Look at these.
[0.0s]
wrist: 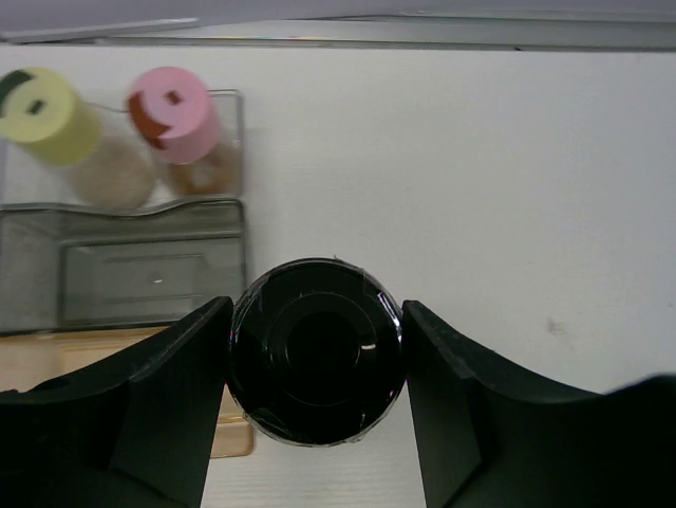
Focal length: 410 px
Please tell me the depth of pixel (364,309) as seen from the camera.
About 12.3cm
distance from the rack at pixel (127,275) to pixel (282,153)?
About 16.0cm
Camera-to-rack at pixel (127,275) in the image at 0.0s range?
About 32.3cm
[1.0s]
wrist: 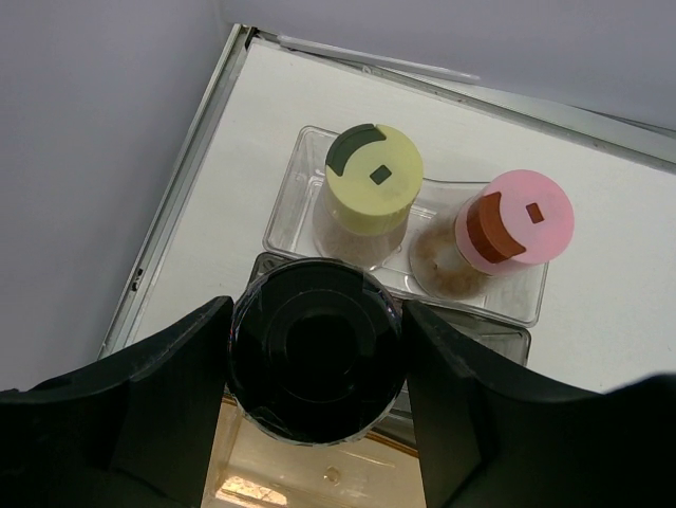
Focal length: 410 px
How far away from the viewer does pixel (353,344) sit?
About 12.5cm
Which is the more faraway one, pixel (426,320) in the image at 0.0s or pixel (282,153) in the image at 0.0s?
Pixel (282,153) in the image at 0.0s
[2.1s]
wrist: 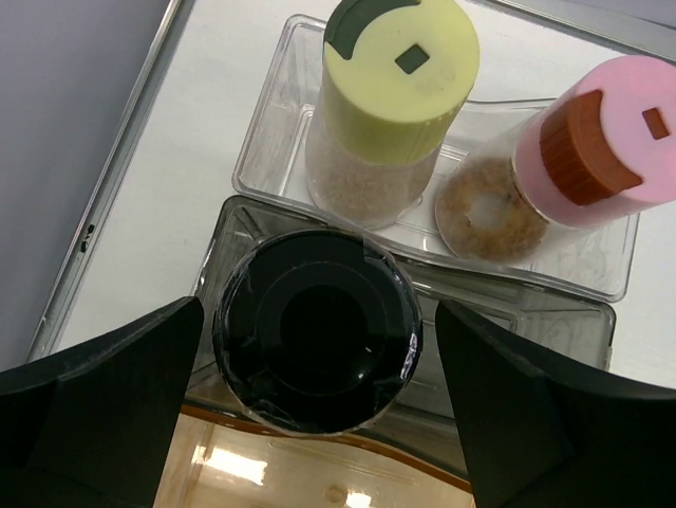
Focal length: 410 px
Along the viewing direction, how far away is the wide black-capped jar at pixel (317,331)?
About 10.9cm
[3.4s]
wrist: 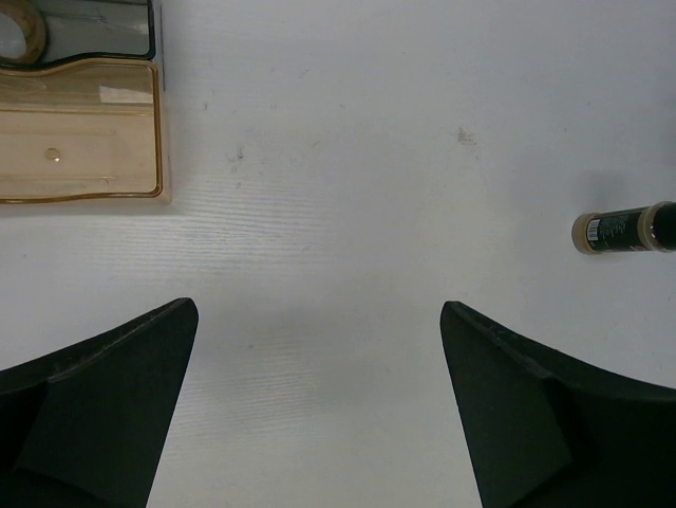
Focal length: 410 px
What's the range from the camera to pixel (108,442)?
About 9.3cm
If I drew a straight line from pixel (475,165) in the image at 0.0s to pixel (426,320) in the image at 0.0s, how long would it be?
About 28.1cm
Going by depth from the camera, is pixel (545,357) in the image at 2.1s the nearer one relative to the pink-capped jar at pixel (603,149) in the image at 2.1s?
Yes
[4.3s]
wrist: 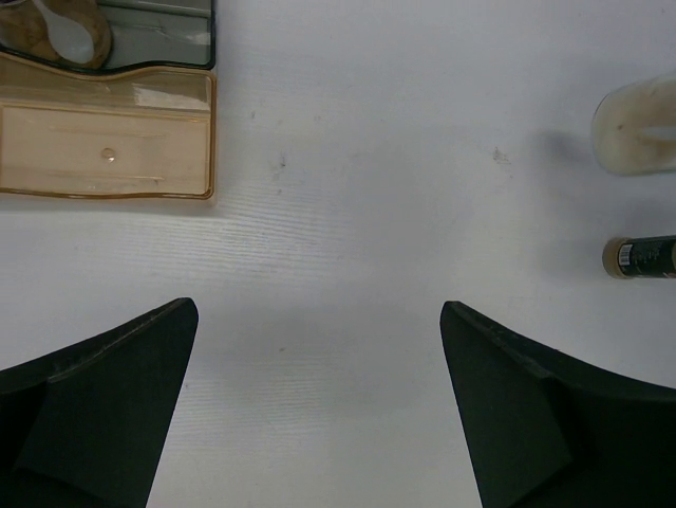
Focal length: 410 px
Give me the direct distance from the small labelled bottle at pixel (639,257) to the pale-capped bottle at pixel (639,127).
About 12.7cm
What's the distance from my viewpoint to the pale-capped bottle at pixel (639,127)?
About 27.5cm
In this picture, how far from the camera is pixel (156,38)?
About 30.8cm
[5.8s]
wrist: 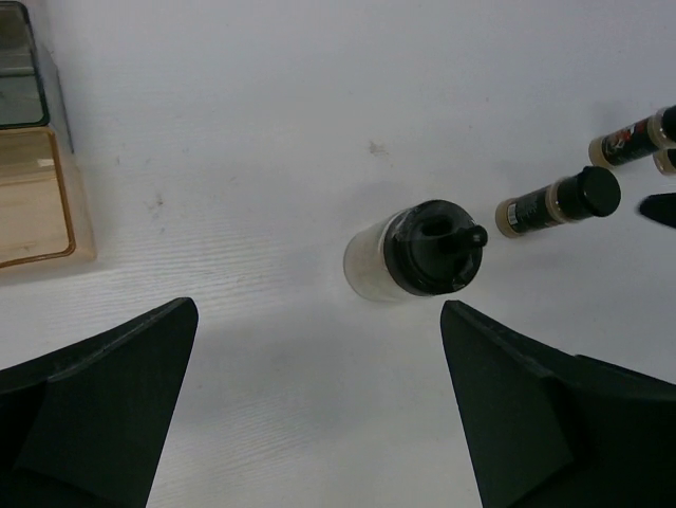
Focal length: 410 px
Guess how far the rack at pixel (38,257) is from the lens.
About 23.8cm
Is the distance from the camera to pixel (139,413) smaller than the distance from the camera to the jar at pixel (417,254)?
Yes
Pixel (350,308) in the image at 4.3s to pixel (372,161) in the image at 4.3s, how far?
About 12.2cm
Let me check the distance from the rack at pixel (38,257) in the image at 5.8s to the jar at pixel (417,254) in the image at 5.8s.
About 22.5cm
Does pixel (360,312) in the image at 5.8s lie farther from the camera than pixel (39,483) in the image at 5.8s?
Yes
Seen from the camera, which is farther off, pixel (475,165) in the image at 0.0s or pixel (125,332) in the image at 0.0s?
Pixel (475,165) in the image at 0.0s
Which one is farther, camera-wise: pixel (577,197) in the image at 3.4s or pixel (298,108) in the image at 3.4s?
Pixel (577,197) in the image at 3.4s
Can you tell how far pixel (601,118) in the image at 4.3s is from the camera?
About 29.7cm
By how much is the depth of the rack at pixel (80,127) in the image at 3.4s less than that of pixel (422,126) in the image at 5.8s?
10.9cm
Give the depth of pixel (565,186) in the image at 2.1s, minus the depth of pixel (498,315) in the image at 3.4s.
-23.5cm
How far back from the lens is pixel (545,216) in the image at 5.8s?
About 34.9cm
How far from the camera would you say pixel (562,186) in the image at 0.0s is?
About 36.4cm
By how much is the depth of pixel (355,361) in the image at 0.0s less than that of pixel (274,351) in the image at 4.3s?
20.2cm
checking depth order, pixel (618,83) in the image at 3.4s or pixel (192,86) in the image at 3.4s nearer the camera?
Pixel (192,86) in the image at 3.4s
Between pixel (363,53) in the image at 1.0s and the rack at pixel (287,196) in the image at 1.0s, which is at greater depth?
Pixel (363,53) in the image at 1.0s
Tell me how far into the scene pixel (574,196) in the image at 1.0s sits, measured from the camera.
About 31.5cm
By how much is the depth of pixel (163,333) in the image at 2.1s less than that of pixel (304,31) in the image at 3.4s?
20.8cm
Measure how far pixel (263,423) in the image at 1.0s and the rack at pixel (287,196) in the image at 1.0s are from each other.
About 16.2cm
